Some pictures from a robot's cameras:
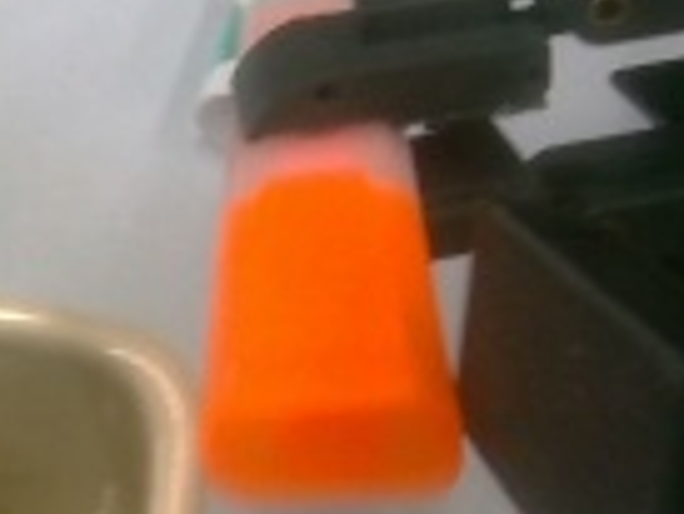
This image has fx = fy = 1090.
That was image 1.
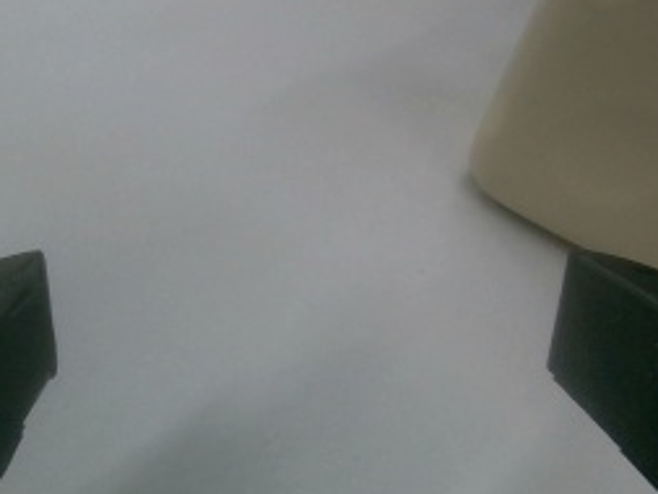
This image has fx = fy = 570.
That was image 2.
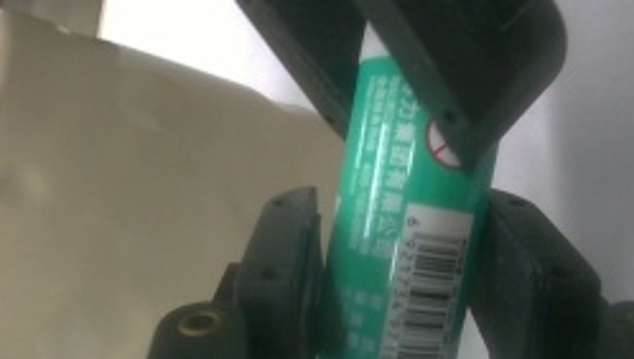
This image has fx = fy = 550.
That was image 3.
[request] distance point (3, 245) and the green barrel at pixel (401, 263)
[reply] 75 mm.
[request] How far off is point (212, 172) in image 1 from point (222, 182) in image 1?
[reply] 5 mm.
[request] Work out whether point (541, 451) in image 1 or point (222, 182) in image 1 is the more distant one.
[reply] Point (222, 182) in image 1.
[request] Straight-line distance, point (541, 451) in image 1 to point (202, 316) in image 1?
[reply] 206 mm.
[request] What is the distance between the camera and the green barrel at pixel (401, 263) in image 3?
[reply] 74 mm.
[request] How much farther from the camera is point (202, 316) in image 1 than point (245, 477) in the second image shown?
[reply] 159 mm.
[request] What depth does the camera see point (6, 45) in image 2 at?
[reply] 230 mm.
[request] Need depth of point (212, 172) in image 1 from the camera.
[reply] 323 mm.
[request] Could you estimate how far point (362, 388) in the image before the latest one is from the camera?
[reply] 157 mm.
